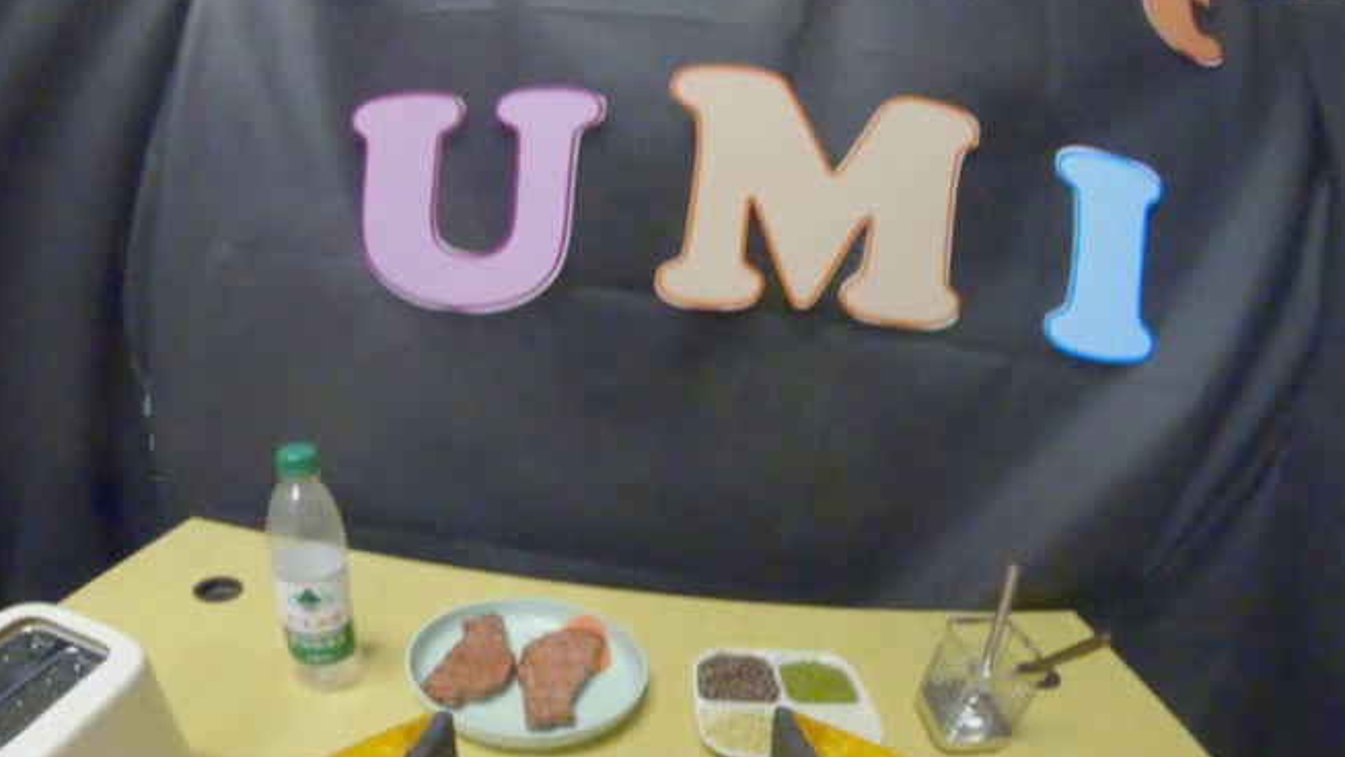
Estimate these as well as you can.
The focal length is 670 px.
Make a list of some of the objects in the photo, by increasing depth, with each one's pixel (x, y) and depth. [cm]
clear plastic bottle: [305, 527]; 44.7 cm
glass cup: [963, 706]; 48.2 cm
light blue plate: [498, 721]; 48.4 cm
raw steak: [554, 669]; 53.8 cm
raw steak: [482, 663]; 54.0 cm
colorful letter: [759, 159]; 69.5 cm
colorful letter: [1099, 319]; 71.0 cm
colorful letter: [402, 134]; 71.3 cm

